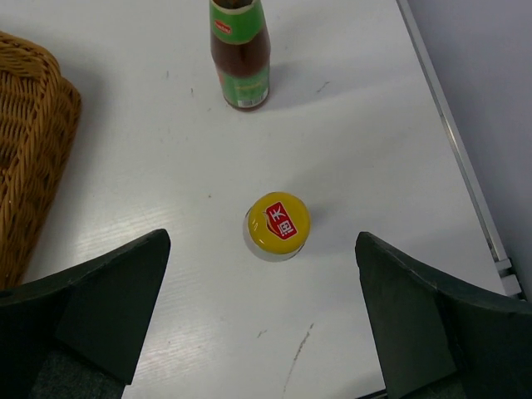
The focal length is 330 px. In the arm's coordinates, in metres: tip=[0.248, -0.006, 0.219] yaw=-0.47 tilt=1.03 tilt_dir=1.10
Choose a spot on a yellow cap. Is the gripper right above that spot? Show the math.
Yellow cap: pixel (279, 224)
Going straight down, the gripper lands at: (267, 242)
Offset right in the picture ≈ 0.009 m
Offset up in the picture ≈ 0.011 m
Picture right, in the arm's axes = (cos(yaw), sin(yaw)) = (cos(-0.47), sin(-0.47)) = (0.892, -0.453)
Picture up, in the arm's axes = (-sin(yaw), cos(yaw)) = (0.453, 0.892)
Move = offset right × picture right + offset up × picture up = 0.009 × (0.892, -0.453) + 0.011 × (0.453, 0.892) = (0.013, 0.006) m
New position = tip + move = (0.248, -0.006) + (0.013, 0.006) = (0.261, 0.000) m
Length of the move = √(0.013² + 0.006²) = 0.014 m
Lined up (within 0.02 m)? 0.014 < 0.02, so yes
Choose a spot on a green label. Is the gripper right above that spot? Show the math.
Green label: pixel (244, 86)
Going straight down, the gripper lands at: (267, 242)
Offset right in the picture ≈ -0.023 m
Offset up in the picture ≈ 0.147 m
Picture right, in the arm's axes = (cos(yaw), sin(yaw)) = (cos(-0.47), sin(-0.47)) = (0.892, -0.453)
Picture up, in the arm's axes = (-sin(yaw), cos(yaw)) = (0.453, 0.892)
Move = offset right × picture right + offset up × picture up = -0.023 × (0.892, -0.453) + 0.147 × (0.453, 0.892) = (0.046, 0.142) m
New position = tip + move = (0.248, -0.006) + (0.046, 0.142) = (0.294, 0.136) m
Length of the move = √(0.046² + 0.142²) = 0.149 m
Lined up (within 0.02 m)? 0.149 ≥ 0.02, so no
